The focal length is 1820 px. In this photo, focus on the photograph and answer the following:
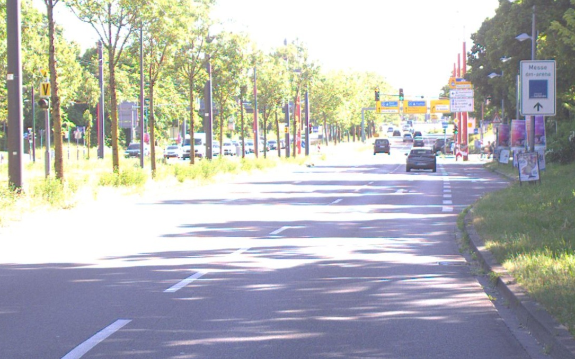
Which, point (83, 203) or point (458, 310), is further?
point (83, 203)

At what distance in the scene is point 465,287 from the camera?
1966cm

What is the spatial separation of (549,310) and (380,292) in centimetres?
372

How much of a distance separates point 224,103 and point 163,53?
50.4 ft

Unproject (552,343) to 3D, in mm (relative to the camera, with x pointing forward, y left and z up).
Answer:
(14147, -2064, -1267)

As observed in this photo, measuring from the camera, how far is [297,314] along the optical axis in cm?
1660

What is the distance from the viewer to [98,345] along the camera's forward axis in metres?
13.8

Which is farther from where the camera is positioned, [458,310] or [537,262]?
[537,262]

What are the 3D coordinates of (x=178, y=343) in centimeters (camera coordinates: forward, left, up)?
(1404, 84, -126)

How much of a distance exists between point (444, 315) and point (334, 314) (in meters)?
1.01

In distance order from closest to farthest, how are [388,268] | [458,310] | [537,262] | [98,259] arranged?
1. [458,310]
2. [537,262]
3. [388,268]
4. [98,259]

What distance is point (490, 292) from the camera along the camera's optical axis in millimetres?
18875

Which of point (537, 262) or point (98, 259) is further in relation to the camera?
point (98, 259)

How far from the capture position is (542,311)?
15.4m

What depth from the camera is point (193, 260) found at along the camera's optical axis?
23911 millimetres

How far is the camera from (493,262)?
919 inches

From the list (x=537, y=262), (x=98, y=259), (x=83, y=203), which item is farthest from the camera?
(x=83, y=203)

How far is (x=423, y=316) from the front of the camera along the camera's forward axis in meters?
16.2

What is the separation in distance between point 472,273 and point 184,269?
11.5ft

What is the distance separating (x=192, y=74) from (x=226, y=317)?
57828 millimetres

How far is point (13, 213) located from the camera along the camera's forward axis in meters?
31.1

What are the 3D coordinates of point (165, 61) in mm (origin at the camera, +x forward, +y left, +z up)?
(61809, 4164, 3997)

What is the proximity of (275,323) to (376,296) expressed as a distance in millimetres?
2903
